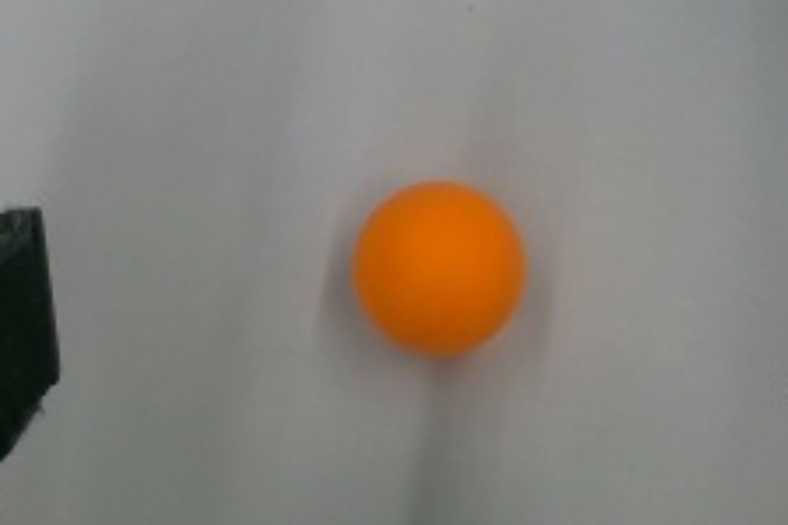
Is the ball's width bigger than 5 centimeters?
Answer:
nope
